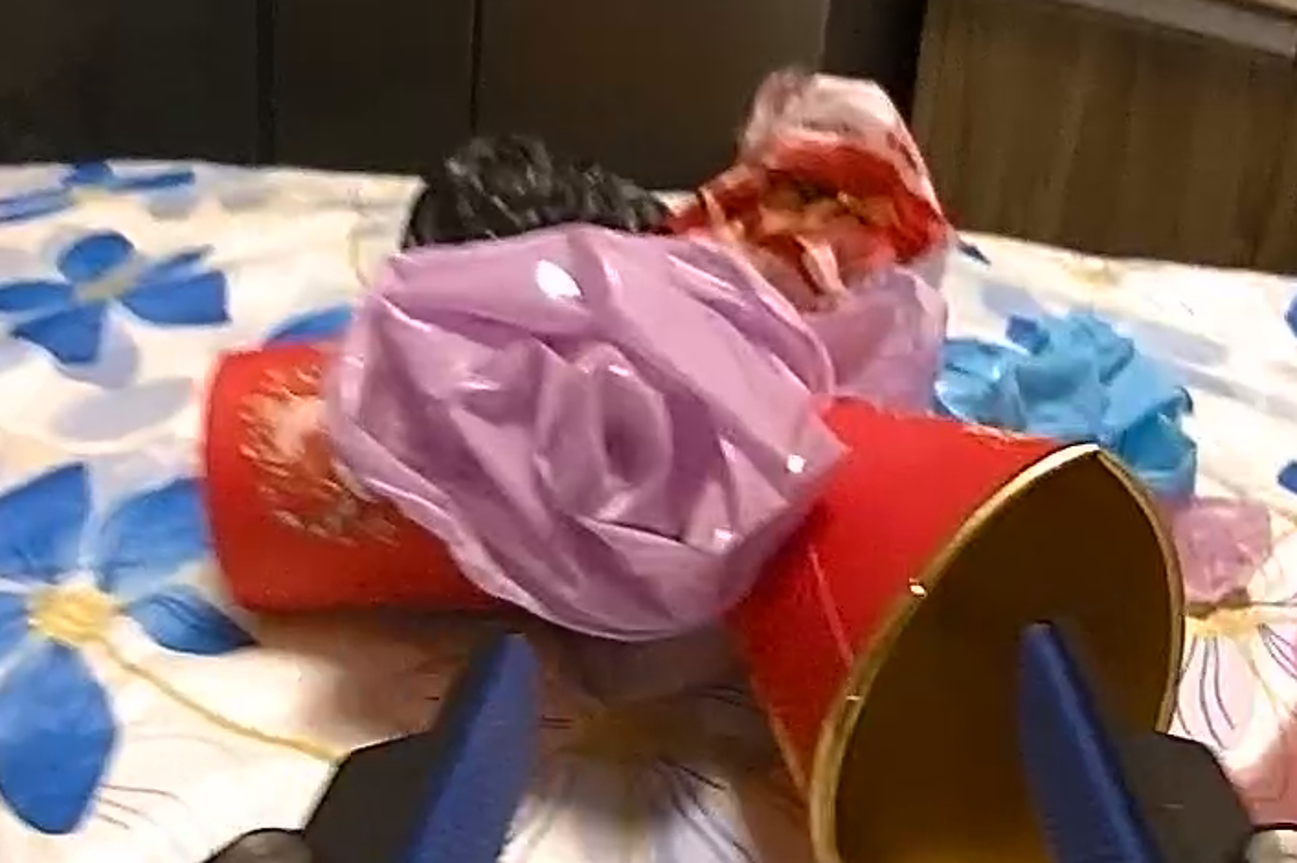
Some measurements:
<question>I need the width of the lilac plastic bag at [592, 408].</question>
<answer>2.9 inches</answer>
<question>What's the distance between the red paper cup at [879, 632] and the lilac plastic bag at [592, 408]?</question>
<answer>2.0 inches</answer>
